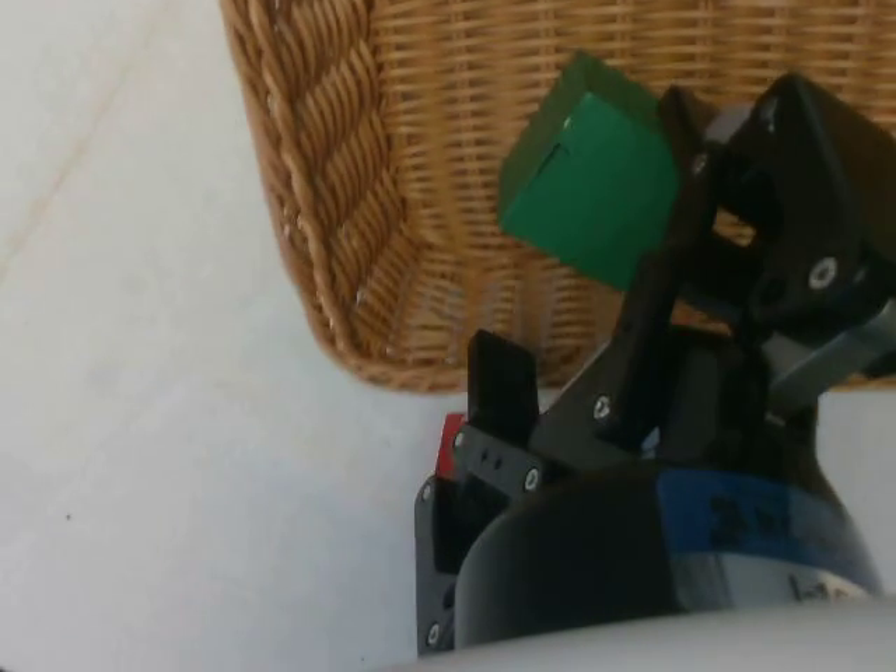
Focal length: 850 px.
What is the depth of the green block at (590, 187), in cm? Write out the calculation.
Real size ~ 6.1 cm
Edges: (549, 253), (650, 94)
Size in pixels = sqrt((650 - 549)**2 + (253 - 94)**2) = 188 px
Depth = focal length * real size / size in pixels = 850 * 6.1 / 188 = 27.6 cm
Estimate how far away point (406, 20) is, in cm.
28.9
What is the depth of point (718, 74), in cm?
29.0
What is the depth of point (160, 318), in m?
0.385
